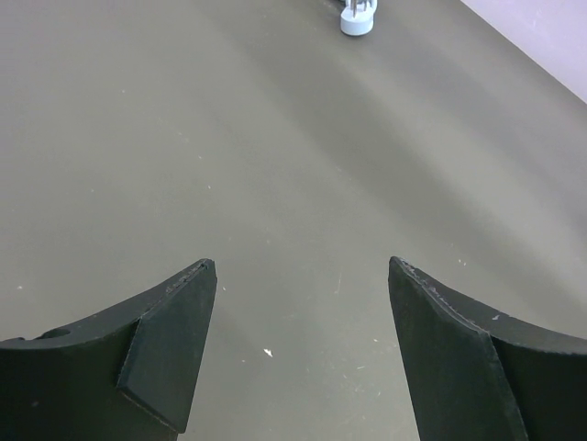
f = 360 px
straight-line distance the surface at [562, 45] to the surface at [231, 119] (millimetres) = 489
the surface at [289, 253] to the surface at [41, 204] dist (millimetres) = 174
deeper of the surface at [562, 45] and the surface at [215, 310] = surface at [562, 45]
range to the surface at [158, 163] (millimetres) = 277
which farther the surface at [41, 204] vs the surface at [231, 119] = surface at [231, 119]
the surface at [289, 253] depth from viewpoint (millimetres) = 272
